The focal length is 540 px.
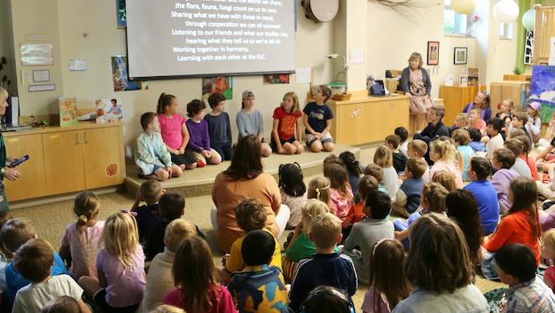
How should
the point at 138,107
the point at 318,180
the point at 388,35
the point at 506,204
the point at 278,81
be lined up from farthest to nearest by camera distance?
the point at 388,35 → the point at 278,81 → the point at 138,107 → the point at 506,204 → the point at 318,180

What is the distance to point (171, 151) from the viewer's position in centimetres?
601

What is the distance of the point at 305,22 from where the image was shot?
25.5ft

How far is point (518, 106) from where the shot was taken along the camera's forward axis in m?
8.54

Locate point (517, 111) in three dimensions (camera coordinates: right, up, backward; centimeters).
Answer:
(335, 63, -725)

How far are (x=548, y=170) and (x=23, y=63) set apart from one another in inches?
220

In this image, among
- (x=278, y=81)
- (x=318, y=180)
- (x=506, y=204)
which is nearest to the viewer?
(x=318, y=180)

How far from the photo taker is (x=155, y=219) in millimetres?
3526

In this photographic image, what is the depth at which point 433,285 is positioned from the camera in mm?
1655

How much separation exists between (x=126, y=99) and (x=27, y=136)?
1.34 metres

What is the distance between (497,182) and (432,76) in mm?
5991

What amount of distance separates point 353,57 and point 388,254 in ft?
20.2

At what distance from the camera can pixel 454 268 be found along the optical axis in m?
1.65

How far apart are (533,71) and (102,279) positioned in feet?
25.8

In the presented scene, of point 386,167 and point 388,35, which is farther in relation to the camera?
point 388,35

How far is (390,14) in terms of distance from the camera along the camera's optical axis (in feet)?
29.3

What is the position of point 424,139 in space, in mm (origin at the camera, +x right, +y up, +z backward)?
(1832, 209, -6566)

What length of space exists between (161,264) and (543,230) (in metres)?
2.55

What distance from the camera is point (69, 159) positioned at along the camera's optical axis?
216 inches

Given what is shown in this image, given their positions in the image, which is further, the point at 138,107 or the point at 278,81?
the point at 278,81

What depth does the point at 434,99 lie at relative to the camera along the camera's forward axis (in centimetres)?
961

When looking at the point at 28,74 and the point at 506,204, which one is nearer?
the point at 506,204

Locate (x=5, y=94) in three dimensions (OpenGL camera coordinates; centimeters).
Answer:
(-193, 45, -394)
